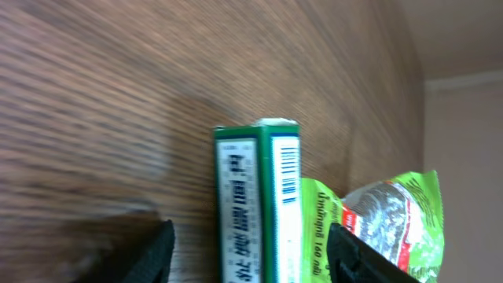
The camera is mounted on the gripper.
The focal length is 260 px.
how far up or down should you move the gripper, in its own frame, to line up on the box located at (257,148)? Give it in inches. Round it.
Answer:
About 1 in up.
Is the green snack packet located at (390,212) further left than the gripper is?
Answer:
No
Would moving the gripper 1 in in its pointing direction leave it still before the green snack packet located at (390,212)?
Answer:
Yes
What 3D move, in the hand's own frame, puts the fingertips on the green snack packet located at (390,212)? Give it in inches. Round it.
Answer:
Go 4 in right, 2 in down and 3 in forward.
